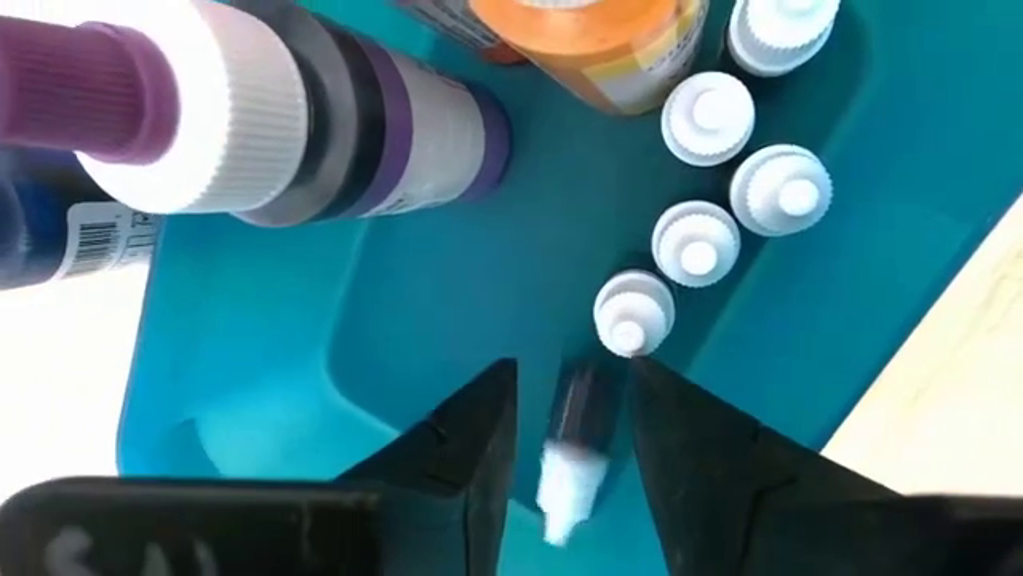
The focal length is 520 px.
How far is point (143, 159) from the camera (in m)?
0.060
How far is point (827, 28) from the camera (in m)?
0.090
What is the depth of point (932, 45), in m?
0.117
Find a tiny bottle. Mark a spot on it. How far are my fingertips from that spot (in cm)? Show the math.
Where the fingertips would meet: at (564, 383), depth ≈ 11.0 cm
Tiny bottle: at (694, 245), depth ≈ 10.4 cm
Ahead = object depth − fingertip depth = 10.4 − 11.0 = -0.6 cm
Right of the fingertips ≈ 2.6 cm
Down from the fingertips ≈ -2.9 cm
Total distance = √(ahead² + right² + down²) = √((-0.6)² + 2.6² + (-2.9)²) = 3.9 cm
